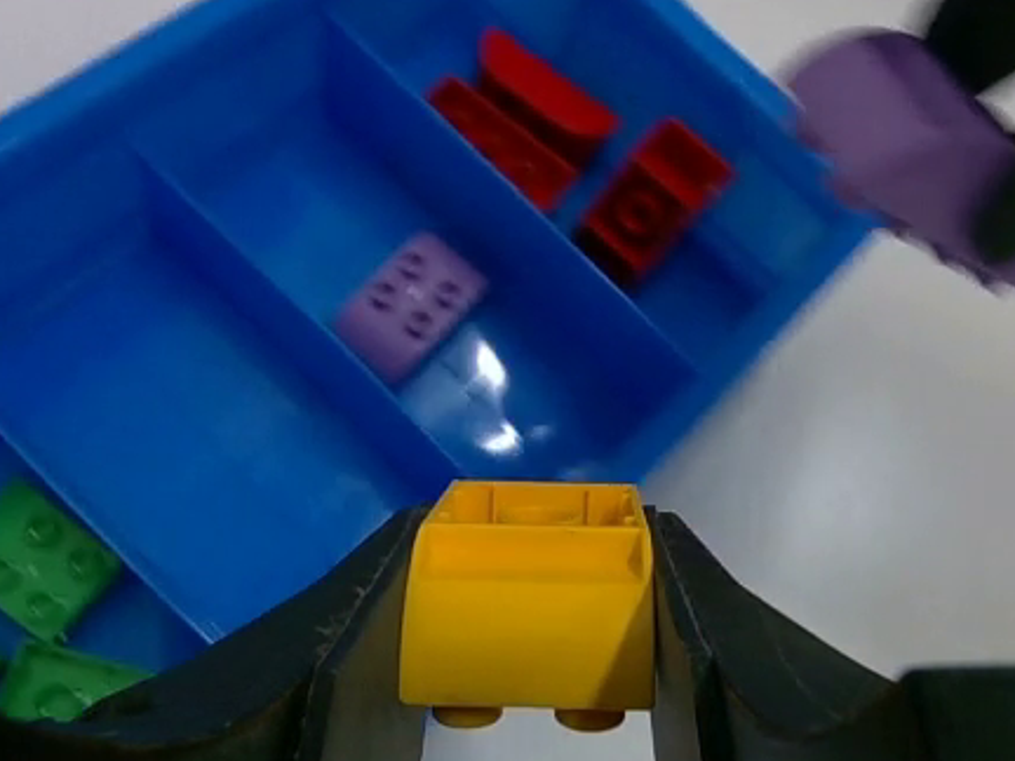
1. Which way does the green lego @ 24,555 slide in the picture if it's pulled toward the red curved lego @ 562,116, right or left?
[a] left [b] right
b
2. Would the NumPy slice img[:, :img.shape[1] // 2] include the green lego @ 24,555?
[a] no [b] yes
b
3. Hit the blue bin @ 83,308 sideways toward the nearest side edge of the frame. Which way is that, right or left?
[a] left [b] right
a
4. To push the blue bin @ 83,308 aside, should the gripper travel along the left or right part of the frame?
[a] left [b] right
a
